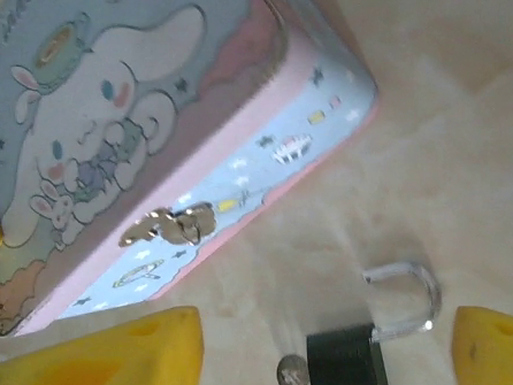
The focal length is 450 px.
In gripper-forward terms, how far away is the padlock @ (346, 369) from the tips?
Looking down the gripper's axis, the fingertips are behind the padlock @ (346, 369) by 5.1 cm.

